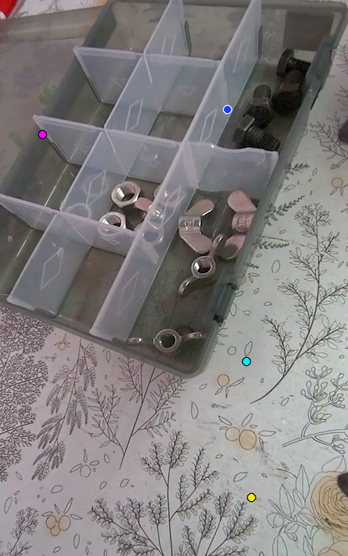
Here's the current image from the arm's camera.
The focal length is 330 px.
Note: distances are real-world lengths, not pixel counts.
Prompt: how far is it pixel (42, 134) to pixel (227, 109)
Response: 15.0 cm.

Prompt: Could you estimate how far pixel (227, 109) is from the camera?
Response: 29.8 cm.

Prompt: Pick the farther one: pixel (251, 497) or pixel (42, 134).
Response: Pixel (42, 134).

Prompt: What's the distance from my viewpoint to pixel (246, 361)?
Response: 23.6 cm.

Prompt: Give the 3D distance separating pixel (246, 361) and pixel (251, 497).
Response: 8.9 cm.

